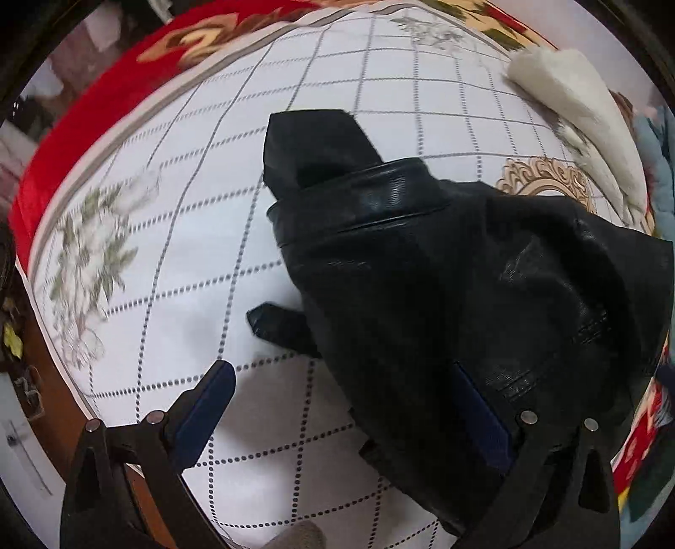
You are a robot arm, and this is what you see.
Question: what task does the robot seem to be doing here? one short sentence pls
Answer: it seems to be handling or folding a piece of clothing laid on a flat surface.

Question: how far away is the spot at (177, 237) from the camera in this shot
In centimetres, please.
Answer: 13.7 centimeters.

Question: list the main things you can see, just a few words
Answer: black leather-look garment, white grid-patterned cover with flowers, cream cloth, red patterned fabric, gripper fingers

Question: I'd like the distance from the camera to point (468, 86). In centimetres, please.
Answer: 18.3 centimeters.

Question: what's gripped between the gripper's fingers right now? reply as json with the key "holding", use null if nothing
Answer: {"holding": null}

